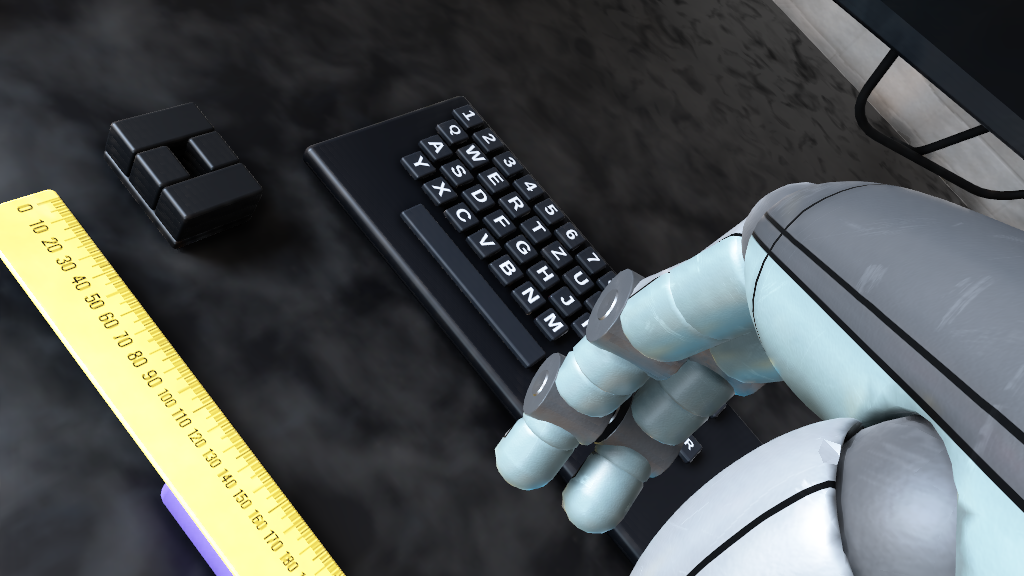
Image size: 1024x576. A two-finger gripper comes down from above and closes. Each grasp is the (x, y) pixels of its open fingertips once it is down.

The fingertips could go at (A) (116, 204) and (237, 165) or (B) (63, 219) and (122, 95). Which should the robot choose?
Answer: A

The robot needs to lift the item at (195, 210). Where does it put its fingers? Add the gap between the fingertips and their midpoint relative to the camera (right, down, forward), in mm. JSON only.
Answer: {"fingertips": [[105, 222], [253, 162]], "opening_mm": 87, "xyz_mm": [-159, -48, 423]}

